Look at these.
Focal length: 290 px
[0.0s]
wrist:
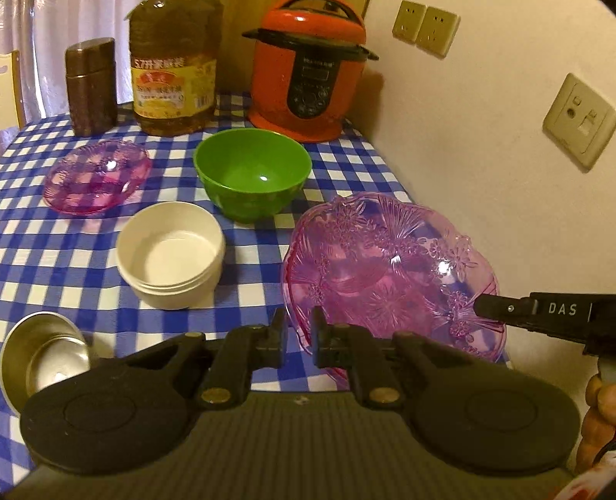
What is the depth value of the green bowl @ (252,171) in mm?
415 mm
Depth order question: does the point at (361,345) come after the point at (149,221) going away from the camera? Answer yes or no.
no
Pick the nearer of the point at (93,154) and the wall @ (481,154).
the wall @ (481,154)
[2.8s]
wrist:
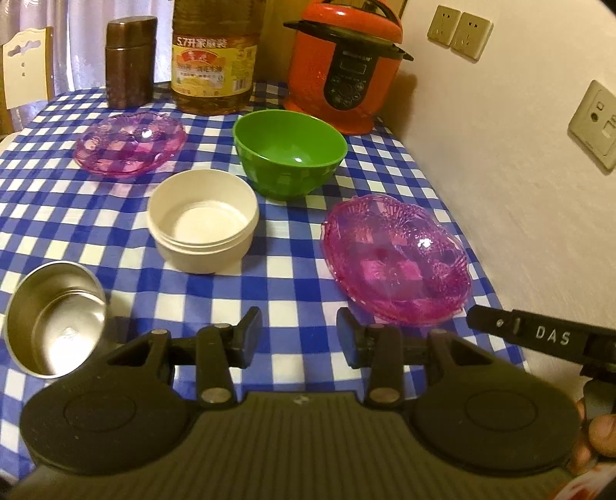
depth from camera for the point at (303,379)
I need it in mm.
235 mm
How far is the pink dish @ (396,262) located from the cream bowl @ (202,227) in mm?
240 mm
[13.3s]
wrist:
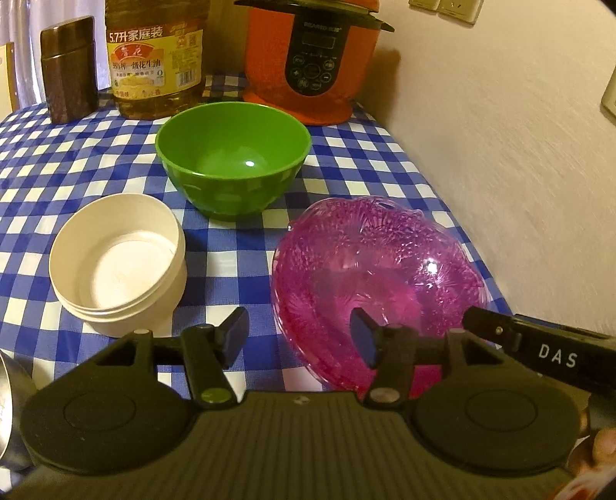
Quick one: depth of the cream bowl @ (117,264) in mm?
226 mm
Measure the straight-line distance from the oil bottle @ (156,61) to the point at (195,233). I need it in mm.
281 mm
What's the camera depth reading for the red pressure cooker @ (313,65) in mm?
353 mm
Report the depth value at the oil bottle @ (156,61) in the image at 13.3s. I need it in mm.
317 mm
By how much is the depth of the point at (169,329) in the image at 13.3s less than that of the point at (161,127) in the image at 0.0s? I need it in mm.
259 mm
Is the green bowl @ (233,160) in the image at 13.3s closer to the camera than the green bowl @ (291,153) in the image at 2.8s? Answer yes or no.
yes
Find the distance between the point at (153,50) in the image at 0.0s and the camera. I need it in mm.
344 mm
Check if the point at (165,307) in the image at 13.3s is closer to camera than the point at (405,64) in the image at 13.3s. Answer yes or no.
yes
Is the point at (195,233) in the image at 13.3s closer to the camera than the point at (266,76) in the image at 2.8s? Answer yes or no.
yes
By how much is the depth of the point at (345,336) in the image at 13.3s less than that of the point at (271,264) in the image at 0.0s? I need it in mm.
123 mm
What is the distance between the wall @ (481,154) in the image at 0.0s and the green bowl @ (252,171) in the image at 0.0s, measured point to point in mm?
344 mm
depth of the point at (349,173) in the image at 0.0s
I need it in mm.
504 mm
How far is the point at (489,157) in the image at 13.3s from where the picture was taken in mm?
299 mm
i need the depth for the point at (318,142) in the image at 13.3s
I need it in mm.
417 mm
